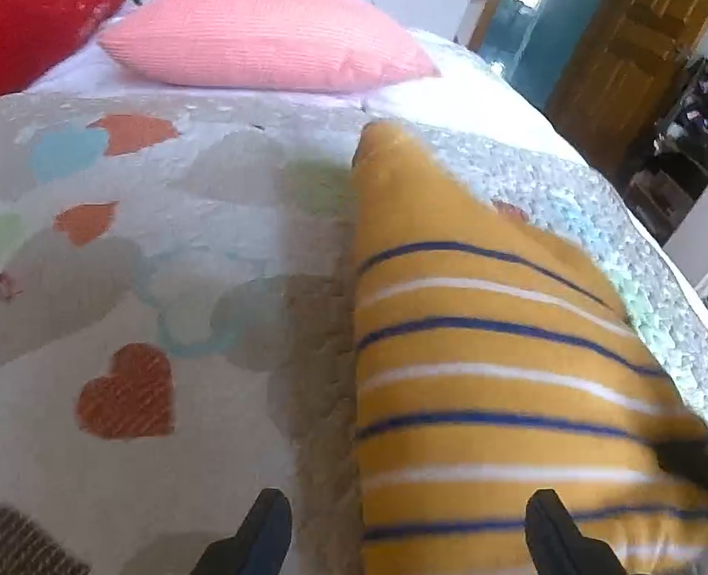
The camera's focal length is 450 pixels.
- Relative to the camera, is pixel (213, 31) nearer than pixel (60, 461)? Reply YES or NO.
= NO
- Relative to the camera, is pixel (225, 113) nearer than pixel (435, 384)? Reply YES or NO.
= NO
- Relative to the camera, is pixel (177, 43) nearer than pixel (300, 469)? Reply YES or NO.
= NO
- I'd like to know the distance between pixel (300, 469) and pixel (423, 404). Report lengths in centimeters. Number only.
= 7.2
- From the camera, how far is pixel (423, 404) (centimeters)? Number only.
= 17.4
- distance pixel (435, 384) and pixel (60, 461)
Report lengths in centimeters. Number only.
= 18.4
